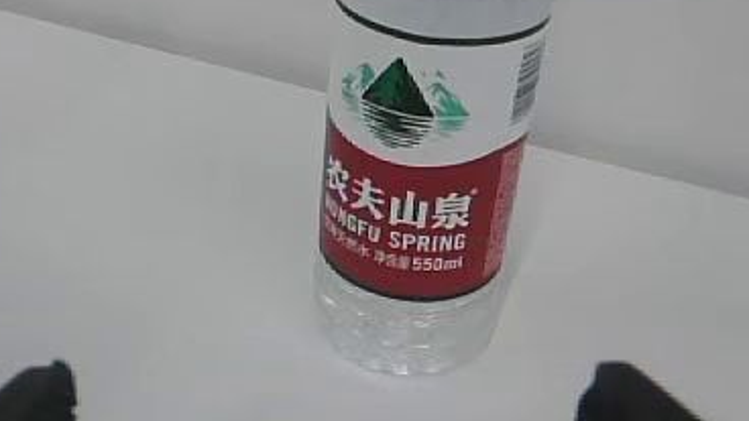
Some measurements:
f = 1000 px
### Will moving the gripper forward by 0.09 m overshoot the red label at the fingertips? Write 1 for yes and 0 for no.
0

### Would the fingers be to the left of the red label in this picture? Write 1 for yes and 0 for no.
1

